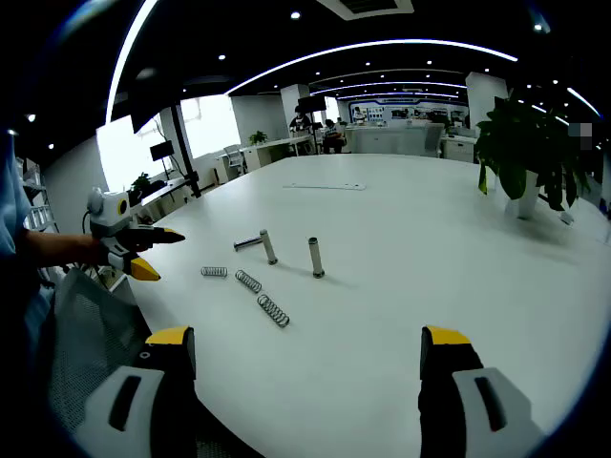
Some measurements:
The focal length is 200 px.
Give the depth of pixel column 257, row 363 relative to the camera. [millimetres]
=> roughly 172 millimeters
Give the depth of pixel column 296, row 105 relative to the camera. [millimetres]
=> roughly 4971 millimeters
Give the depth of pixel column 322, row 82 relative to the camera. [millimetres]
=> roughly 4979 millimeters
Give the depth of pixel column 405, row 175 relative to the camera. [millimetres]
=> roughly 624 millimeters
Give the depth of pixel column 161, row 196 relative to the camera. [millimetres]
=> roughly 792 millimeters
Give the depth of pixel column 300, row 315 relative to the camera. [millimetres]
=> roughly 223 millimeters
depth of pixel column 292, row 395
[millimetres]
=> roughly 139 millimeters
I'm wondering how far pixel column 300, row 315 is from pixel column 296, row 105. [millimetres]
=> roughly 6166 millimeters
